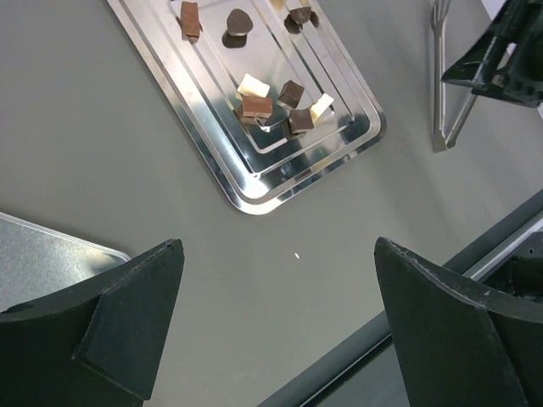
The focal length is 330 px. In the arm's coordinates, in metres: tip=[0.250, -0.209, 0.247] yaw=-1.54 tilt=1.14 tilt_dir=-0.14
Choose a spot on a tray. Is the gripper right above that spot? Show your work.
Tray: at (260, 167)
Spot straight below the gripper: (208, 268)
Offset right in the image ≈ 0.057 m
Offset up in the image ≈ 0.121 m
Image right, in the arm's axes = (cos(yaw), sin(yaw)) = (cos(-1.54), sin(-1.54)) = (0.031, -1.000)
Image up, in the arm's axes = (-sin(yaw), cos(yaw)) = (1.000, 0.031)
Move = offset right × image right + offset up × image up = 0.057 × (0.031, -1.000) + 0.121 × (1.000, 0.031) = (0.123, -0.053) m
Goal = tip + move = (0.250, -0.209) + (0.123, -0.053) = (0.373, -0.262) m
Length of the move = √(0.123² + (-0.053)²) = 0.134 m
Lined up (within 0.02 m)? 0.134 ≥ 0.02, so no
